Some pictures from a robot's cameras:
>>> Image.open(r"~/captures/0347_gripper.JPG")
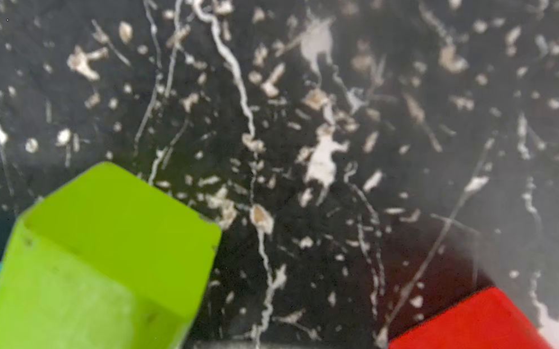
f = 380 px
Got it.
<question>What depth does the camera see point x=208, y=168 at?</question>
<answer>81 mm.</answer>
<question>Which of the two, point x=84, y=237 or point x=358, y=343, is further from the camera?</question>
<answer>Point x=358, y=343.</answer>
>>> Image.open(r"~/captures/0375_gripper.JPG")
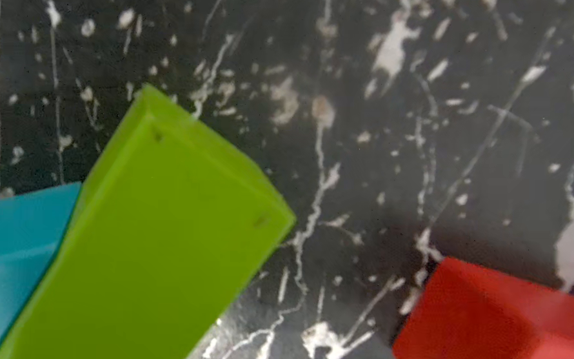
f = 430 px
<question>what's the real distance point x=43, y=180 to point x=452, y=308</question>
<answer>97 mm.</answer>
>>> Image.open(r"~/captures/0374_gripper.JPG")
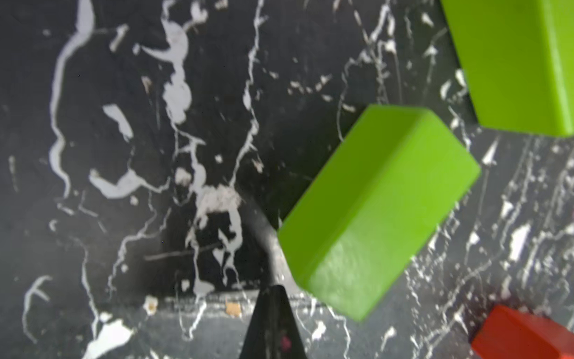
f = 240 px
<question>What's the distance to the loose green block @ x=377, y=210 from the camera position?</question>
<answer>66 mm.</answer>
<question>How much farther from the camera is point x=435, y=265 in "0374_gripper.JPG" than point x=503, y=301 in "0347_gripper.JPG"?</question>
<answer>40 mm.</answer>
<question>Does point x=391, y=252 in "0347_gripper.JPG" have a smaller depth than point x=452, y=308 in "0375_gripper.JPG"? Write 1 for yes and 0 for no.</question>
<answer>1</answer>
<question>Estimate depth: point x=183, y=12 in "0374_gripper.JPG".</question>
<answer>66 mm.</answer>
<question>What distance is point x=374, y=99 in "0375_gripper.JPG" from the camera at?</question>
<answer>103 mm.</answer>
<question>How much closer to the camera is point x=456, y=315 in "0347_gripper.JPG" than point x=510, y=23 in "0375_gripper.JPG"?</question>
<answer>21 mm.</answer>
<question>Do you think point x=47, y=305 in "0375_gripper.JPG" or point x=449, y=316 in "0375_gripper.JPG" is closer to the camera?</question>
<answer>Point x=47, y=305 in "0375_gripper.JPG".</answer>
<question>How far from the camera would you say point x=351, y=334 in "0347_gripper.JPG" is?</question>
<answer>92 mm.</answer>
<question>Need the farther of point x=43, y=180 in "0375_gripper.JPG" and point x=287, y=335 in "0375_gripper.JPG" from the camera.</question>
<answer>Point x=287, y=335 in "0375_gripper.JPG".</answer>
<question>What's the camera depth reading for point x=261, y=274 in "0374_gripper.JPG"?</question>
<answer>99 mm.</answer>
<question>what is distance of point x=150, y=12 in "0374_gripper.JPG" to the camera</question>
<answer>64 mm.</answer>
